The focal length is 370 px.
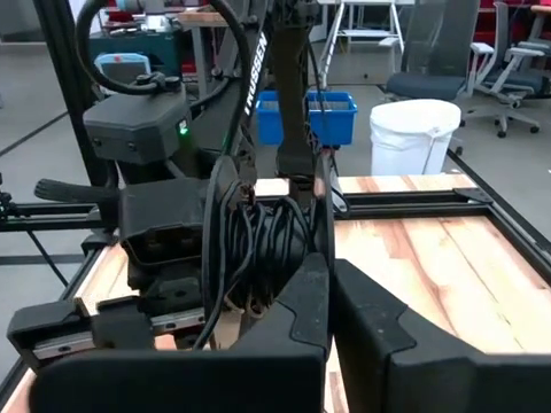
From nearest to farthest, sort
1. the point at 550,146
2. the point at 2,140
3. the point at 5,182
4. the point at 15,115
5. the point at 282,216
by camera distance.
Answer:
the point at 282,216 < the point at 5,182 < the point at 550,146 < the point at 2,140 < the point at 15,115

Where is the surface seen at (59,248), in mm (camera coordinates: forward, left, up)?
(1895, 1075, -209)

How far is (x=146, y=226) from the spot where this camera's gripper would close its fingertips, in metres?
0.13

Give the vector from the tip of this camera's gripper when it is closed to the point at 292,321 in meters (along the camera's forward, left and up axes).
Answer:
(-0.042, 0.013, -0.002)

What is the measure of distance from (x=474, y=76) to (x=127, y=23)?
237.9 cm

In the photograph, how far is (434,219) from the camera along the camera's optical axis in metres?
0.70

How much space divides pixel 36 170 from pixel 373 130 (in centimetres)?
230.9

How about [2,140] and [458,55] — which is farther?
[2,140]

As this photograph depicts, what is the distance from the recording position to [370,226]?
69.2 cm

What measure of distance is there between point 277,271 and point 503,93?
3.70 m

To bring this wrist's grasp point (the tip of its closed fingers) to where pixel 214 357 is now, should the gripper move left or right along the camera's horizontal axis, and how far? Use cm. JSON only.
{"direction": "left", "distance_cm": 2.2}

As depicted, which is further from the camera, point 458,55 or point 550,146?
point 550,146

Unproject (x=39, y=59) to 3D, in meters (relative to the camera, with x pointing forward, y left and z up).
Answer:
(5.462, 3.371, 2.112)

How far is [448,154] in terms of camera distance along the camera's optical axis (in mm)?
2795

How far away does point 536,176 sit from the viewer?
7.990 ft

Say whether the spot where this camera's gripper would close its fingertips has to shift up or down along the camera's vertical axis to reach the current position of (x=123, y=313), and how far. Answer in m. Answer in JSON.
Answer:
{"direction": "down", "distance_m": 0.043}

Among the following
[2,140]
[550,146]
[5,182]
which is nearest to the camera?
[5,182]

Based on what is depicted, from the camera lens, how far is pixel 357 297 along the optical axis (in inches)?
3.05

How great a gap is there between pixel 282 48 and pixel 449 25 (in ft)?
8.51

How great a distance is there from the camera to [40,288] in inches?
64.81

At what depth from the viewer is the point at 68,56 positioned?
1.832 feet

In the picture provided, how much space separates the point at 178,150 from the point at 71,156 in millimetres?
2955

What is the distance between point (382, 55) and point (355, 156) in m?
2.73

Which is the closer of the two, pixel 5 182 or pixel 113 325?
pixel 113 325

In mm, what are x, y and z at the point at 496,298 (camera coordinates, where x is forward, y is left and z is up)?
(524, -323, -135)

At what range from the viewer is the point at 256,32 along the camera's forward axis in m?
0.41

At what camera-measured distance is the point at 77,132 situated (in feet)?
2.03
